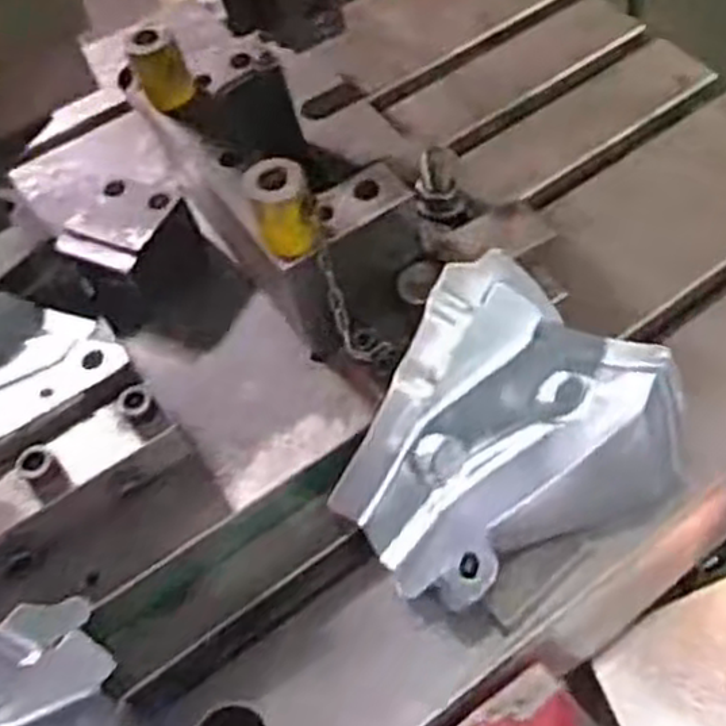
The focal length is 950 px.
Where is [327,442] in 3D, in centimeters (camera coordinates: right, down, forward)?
(-2.3, 5.6, 68.5)

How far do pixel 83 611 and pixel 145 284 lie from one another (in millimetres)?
248

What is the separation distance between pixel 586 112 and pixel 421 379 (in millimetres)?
409

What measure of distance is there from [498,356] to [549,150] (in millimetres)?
321

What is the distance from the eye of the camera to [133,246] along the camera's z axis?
2.443 feet

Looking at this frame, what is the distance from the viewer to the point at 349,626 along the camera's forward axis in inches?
25.38

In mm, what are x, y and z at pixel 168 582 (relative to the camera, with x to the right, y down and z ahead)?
(-125, 143, 658)

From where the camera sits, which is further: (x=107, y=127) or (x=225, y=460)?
(x=107, y=127)

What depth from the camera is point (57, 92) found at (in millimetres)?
512

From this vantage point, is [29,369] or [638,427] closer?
[638,427]

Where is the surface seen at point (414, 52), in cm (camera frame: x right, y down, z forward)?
(5.6, -33.4, 100.3)

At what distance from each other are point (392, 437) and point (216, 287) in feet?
0.894

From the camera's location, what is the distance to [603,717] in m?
0.769

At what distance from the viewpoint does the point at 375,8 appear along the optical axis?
1.023 m

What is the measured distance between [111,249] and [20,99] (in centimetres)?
26.2

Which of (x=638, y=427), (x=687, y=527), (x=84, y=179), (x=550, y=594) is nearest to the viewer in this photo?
(x=638, y=427)

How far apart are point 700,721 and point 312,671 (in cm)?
33.3

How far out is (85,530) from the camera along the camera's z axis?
2.127 feet

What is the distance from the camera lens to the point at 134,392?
65.5 centimetres

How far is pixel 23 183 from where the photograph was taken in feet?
2.739

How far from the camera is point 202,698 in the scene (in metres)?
0.643

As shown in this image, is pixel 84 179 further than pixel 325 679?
Yes

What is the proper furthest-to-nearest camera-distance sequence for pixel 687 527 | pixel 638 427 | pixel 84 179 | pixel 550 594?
1. pixel 84 179
2. pixel 687 527
3. pixel 550 594
4. pixel 638 427
